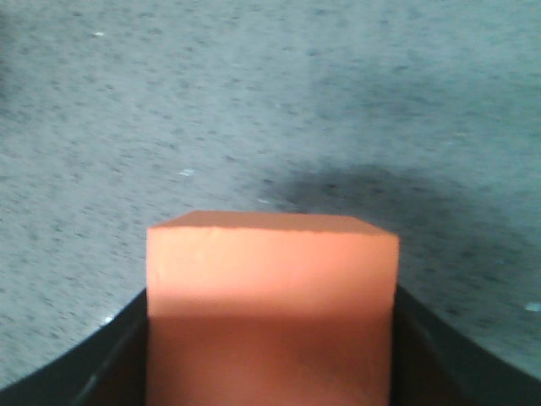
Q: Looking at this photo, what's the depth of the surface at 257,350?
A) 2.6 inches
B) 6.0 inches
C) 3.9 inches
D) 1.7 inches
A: C)
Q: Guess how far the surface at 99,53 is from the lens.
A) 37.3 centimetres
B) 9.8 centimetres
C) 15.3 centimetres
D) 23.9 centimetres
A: D)
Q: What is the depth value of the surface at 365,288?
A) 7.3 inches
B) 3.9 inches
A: B)
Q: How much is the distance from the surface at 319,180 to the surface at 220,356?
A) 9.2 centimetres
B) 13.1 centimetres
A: B)
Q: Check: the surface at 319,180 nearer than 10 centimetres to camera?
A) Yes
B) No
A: B)
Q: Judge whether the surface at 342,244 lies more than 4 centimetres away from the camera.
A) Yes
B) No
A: A)
